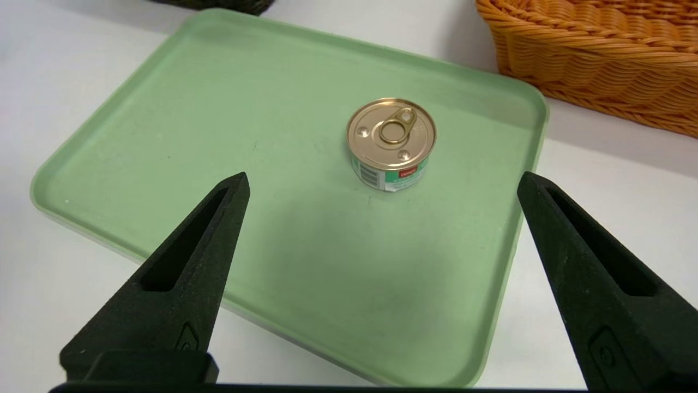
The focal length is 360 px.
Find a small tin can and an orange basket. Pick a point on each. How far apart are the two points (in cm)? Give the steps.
Small tin can: at (391, 130), depth ≈ 26.8 cm
Orange basket: at (604, 52), depth ≈ 23.0 cm
Gap across the image ≈ 14.3 cm
Depth gap = 26.8 - 23.0 = 3.8 cm
Total distance = sqrt(gap across the image^2 + depth gap^2) = sqrt(14.3^2 + 3.8^2) = 14.8 cm
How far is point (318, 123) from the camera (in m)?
0.320
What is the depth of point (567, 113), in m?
0.313
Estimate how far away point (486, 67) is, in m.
0.343
